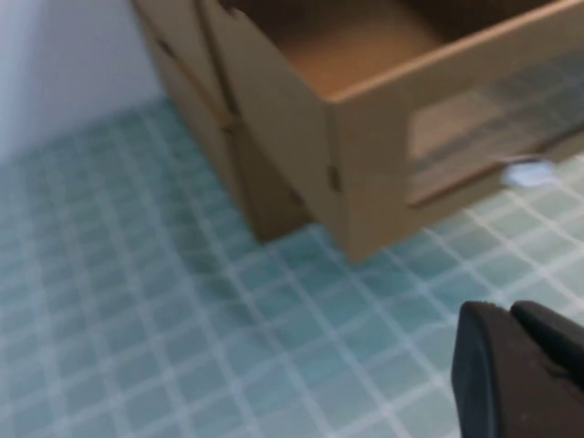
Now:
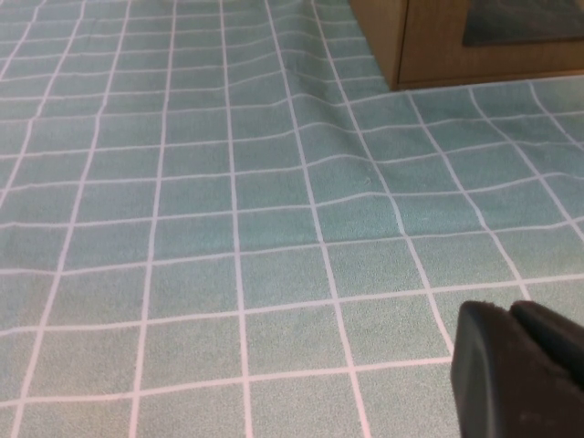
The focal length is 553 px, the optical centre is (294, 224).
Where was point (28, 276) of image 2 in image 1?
out of view
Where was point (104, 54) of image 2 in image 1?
[17, 280]
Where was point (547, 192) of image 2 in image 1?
[388, 316]
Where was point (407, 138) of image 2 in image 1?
[283, 294]
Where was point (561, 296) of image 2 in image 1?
[412, 407]
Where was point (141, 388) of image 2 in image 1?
out of view
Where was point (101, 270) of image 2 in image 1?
out of view
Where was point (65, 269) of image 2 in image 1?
out of view
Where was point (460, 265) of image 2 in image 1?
[344, 404]
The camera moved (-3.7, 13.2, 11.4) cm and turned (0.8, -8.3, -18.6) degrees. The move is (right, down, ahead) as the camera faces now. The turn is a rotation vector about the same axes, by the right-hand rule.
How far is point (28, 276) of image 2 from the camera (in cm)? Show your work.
Match in image 1: out of view, so can't triangulate
Depth ≈ 29.5 cm
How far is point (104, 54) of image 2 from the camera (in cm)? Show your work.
Match in image 1: (17, 280)
Lens distortion: small
With the camera's turn undone = (17, 280) rotated by (-0.8, 8.3, 18.6) degrees = (105, 211)
Parallax in y = 211 - 54 = 157 px
Pixels from centre = 211 - 224 = -13 px
Depth = (focal length · move down - pixels from centre · move ahead) / parallax = (553 · 13.2 - (-13) · 11.4) / 157 = (7299.6 - (-148.2)) / 157 = 7447.8 / 157 = 47.4 cm
